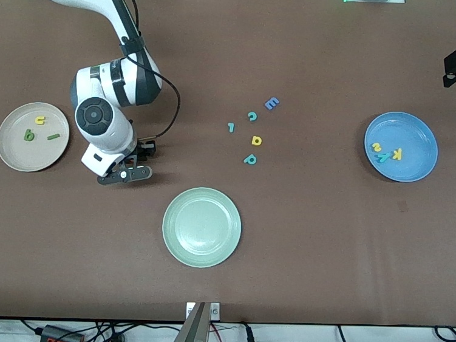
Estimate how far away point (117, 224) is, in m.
1.033
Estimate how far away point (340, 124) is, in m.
1.125
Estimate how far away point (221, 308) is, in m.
0.964
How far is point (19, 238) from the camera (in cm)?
102.3
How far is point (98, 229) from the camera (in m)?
1.030
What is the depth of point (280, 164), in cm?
108.4
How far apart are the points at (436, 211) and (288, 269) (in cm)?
42.5
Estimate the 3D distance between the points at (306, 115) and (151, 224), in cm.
52.7
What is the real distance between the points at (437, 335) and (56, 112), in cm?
113.3
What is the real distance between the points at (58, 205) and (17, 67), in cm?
44.5
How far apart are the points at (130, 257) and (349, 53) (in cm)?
85.6
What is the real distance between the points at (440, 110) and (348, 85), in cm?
26.7
